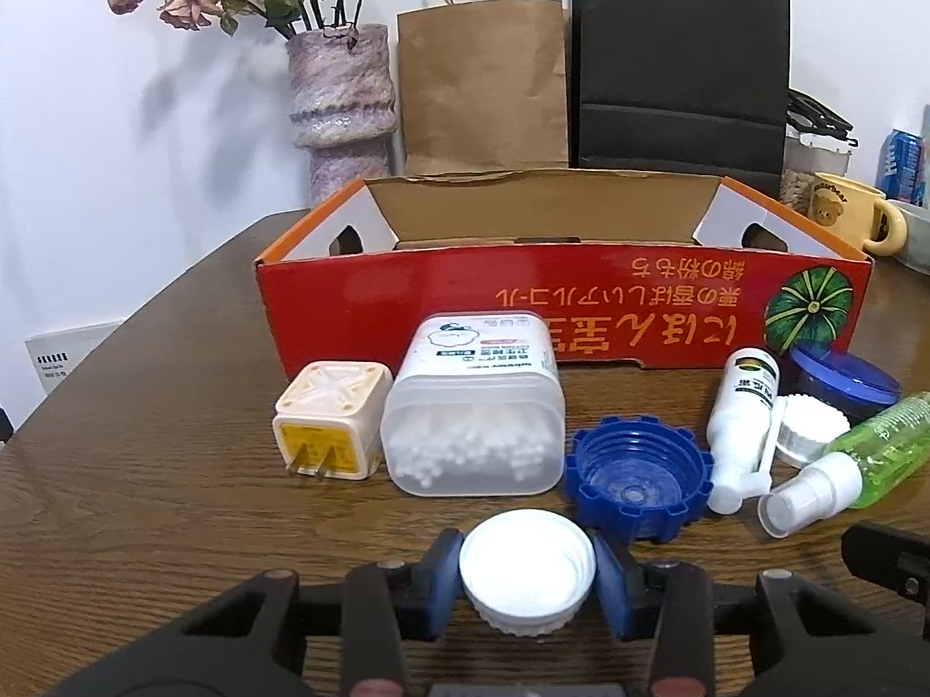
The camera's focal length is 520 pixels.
**Question:** If the white spray bottle @ (741, 424) is going to bump into the cream plug adapter by moving sideways, it has to move which way in the picture, right or left?
**Answer:** left

**Question:** If the lens is focused on the cream mug, should I tell the photographer to turn the focus farther or nearer to sharpen the white bottle cap @ (528, 566)?
**Answer:** nearer

